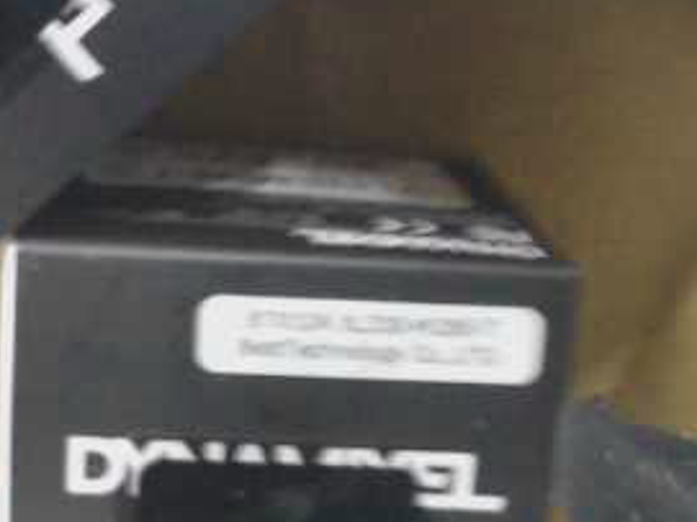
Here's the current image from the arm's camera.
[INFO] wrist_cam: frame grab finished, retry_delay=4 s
How far does pixel (x=137, y=230) sit from the black box at (x=291, y=461) in cm? Leave out the unit. Answer: 2.9
Please report the distance between the lens and the black box at (x=291, y=461). (in cm) Leave out the unit. Answer: 17.4
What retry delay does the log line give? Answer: The log line gives a retry delay of 4 s.
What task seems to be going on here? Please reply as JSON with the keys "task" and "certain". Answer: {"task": "possibly reaching for or handling a dark box", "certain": false}
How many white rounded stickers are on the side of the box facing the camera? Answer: Just one
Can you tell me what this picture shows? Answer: A blurry close-up of a dark box with a white sticker and large white lettering partly hidden by something black, with another dark object bearing white lettering at the upper left and a brown surface behind.
